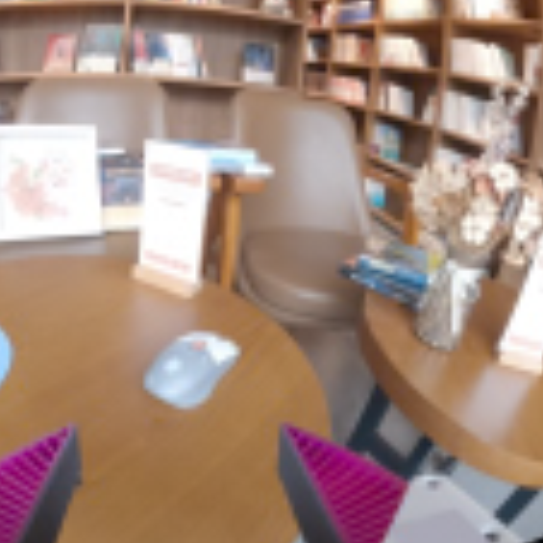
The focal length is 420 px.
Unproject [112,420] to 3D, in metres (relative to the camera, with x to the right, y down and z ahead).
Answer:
(-0.148, 0.145, 0.367)

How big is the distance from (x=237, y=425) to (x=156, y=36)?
1856mm

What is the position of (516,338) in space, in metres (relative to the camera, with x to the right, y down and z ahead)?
(0.407, 0.105, 0.590)

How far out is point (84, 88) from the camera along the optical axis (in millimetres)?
1038

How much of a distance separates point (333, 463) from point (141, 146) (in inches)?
44.28

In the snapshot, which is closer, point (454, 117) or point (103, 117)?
point (103, 117)

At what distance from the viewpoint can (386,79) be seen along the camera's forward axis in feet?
9.872

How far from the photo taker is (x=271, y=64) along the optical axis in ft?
6.653

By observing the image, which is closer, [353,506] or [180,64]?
[353,506]

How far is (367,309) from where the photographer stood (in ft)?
2.235

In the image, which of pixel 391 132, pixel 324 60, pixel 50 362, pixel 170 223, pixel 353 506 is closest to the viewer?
pixel 353 506

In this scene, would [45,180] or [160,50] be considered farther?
[160,50]

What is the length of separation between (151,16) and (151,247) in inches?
70.77

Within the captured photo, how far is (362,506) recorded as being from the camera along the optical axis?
0.328 feet

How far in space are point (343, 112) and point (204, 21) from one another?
1.143 metres

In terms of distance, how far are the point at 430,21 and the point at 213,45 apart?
1441mm

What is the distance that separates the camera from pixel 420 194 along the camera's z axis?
519 millimetres

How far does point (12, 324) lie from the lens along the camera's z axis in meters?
0.453

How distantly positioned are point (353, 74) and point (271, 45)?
6.194ft

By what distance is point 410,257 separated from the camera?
2.704 ft

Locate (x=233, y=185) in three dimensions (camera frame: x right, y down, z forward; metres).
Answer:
(-0.078, -0.185, 0.886)

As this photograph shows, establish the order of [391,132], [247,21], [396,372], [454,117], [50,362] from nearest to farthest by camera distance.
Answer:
[50,362] < [396,372] < [247,21] < [454,117] < [391,132]

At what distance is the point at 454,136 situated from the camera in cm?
239.9
